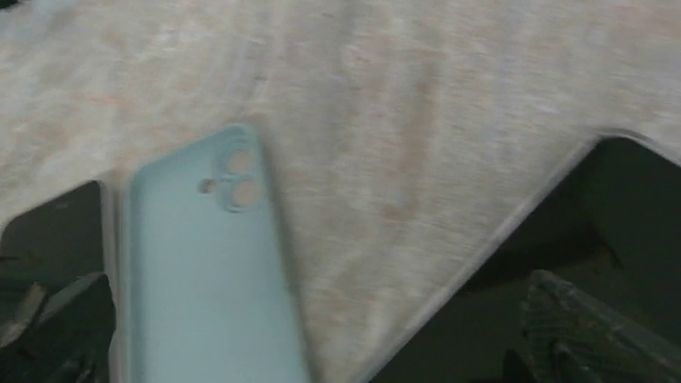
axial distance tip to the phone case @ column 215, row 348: 2.4 inches
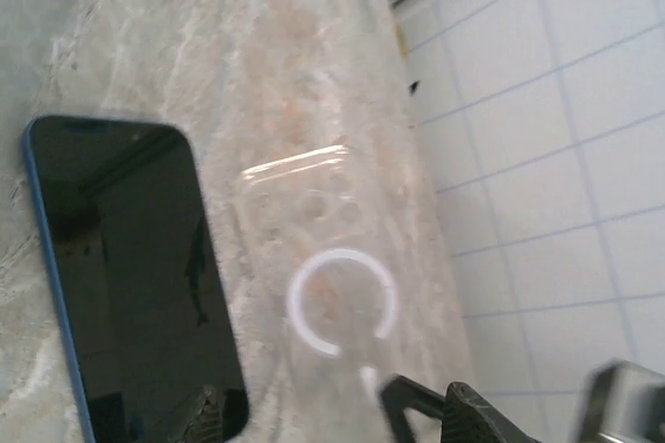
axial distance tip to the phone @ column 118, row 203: 4.2 inches
